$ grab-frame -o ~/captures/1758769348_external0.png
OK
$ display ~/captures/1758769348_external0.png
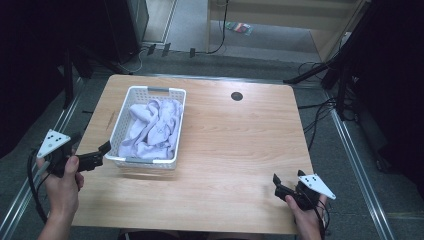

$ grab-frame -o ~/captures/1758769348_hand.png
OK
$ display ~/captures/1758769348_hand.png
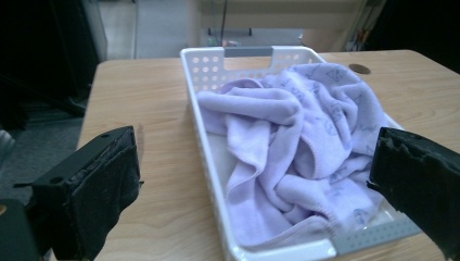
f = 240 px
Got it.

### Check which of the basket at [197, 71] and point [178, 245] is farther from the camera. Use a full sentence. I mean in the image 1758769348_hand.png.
Comparing the basket at [197, 71] with point [178, 245], the object at greater depth is the basket at [197, 71].

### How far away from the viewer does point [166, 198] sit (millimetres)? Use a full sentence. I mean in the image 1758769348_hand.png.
From where the picture was taken, point [166, 198] is about 249 millimeters away.

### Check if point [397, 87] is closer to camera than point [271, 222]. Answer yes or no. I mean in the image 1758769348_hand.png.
No

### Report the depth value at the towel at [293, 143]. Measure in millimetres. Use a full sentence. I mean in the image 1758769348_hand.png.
The range from the camera to the towel at [293, 143] is 243 millimeters.

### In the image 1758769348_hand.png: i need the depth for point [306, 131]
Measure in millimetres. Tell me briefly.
The depth at point [306, 131] is 250 millimeters.

